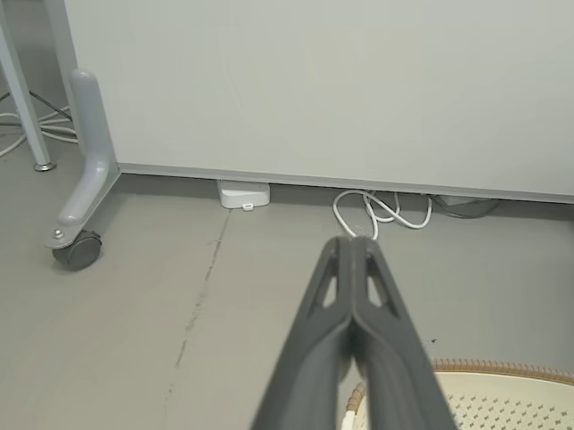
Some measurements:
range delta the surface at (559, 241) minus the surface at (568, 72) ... 0.157 m
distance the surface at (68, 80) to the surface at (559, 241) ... 0.928 m
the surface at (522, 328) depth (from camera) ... 0.640 m
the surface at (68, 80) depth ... 0.737 m
